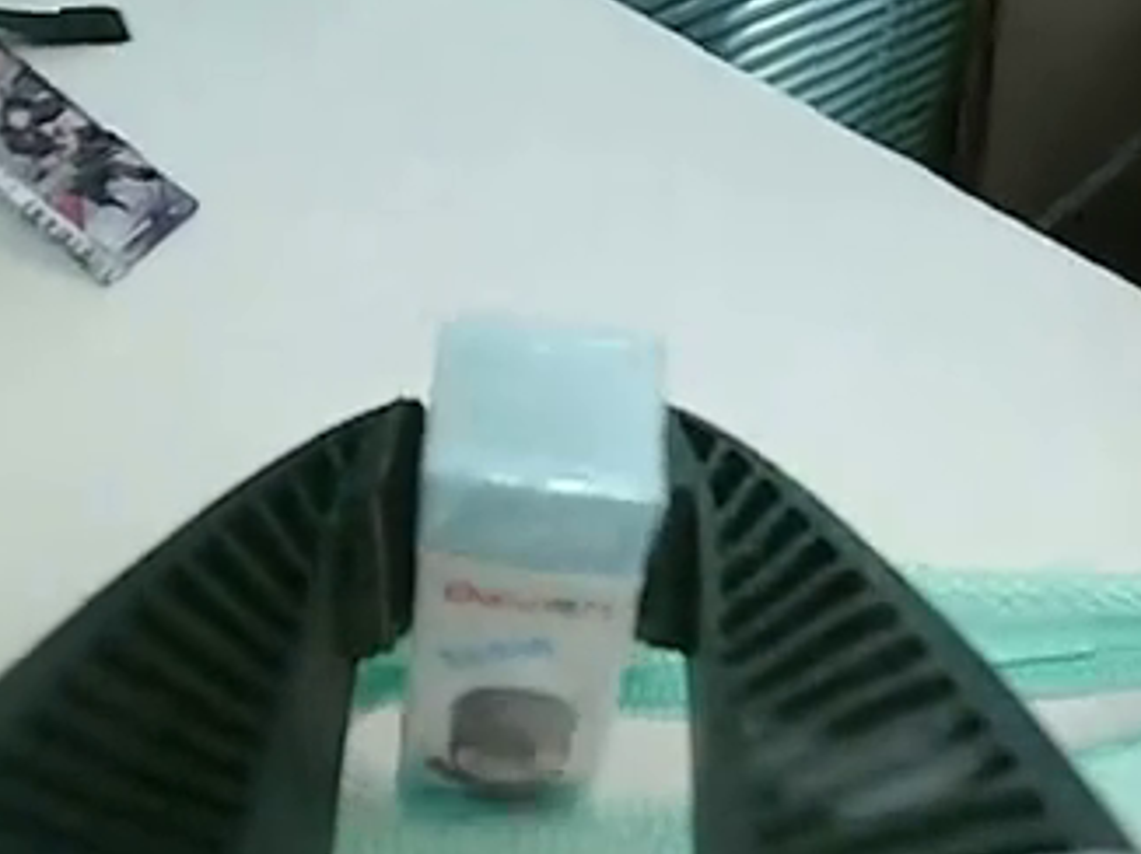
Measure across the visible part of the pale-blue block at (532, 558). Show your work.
Actual size ≈ 1.8 cm
Edge pixels: (419, 547), (642, 570)
Apparent size = √((642 − 419)² + (570 − 547)²) = 224 px
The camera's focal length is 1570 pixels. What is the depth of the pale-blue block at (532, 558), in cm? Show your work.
Depth = focal length × actual size / apparent size = 1570 × 1.8 / 224 = 12.6 cm
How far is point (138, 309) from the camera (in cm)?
49.4
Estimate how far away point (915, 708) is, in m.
0.098
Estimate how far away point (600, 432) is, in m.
0.130
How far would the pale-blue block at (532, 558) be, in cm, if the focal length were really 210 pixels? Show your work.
Depth = focal length × actual size / apparent size = 210 × 1.8 / 224 = 1.7 cm
